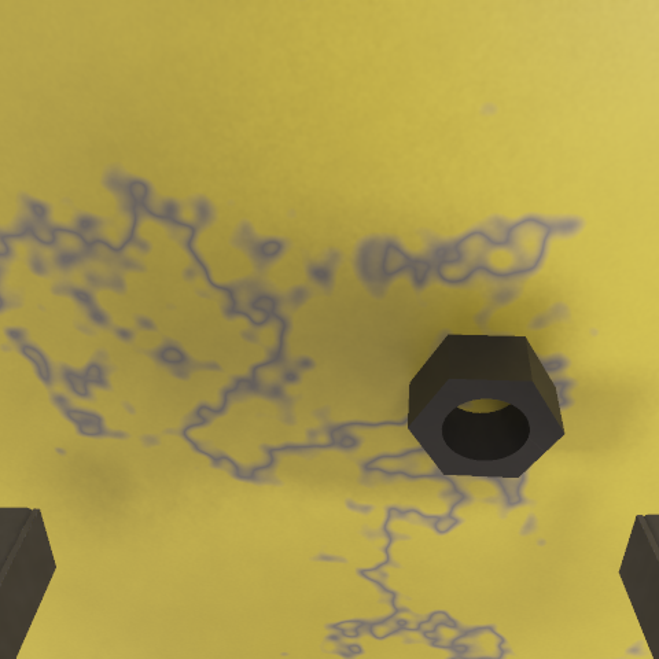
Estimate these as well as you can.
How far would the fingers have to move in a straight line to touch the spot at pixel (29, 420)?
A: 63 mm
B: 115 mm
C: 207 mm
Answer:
A
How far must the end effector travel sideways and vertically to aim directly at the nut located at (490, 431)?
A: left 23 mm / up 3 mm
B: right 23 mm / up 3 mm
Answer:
B
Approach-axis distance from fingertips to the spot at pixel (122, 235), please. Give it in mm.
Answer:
25 mm.
